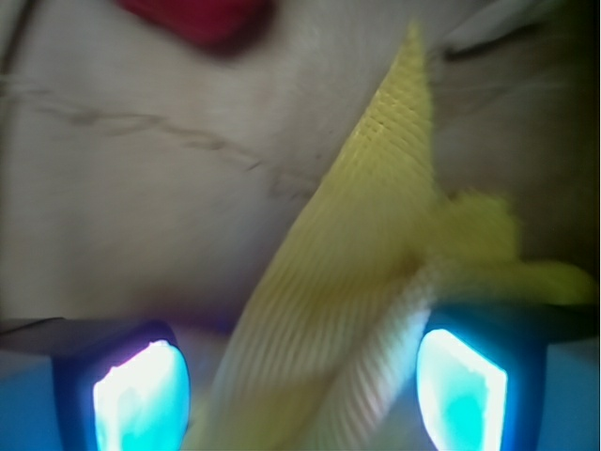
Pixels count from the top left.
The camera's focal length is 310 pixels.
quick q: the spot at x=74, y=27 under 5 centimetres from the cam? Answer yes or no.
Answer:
no
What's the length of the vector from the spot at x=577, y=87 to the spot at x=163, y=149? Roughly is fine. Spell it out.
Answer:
ten centimetres
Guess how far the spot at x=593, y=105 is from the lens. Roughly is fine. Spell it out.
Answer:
six centimetres
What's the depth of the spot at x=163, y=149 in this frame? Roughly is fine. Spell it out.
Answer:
eight centimetres
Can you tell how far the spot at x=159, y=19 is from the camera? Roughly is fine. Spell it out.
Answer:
seven centimetres
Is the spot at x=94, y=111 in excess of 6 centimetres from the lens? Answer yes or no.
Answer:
yes
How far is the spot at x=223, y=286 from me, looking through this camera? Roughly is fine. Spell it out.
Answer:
nine centimetres
